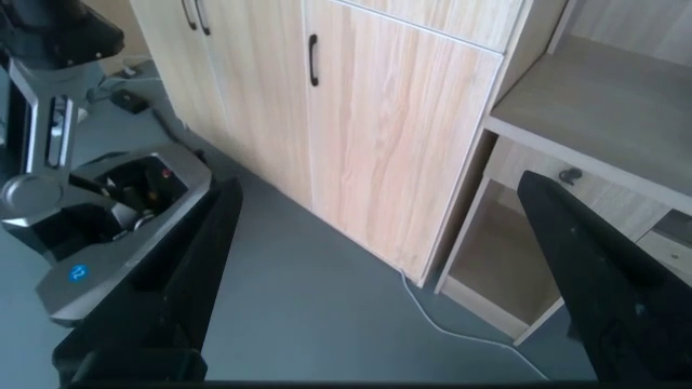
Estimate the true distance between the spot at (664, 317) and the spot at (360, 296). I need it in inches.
42.6 in or so.
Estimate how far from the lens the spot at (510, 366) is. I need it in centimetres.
Estimated at 101.3 cm.
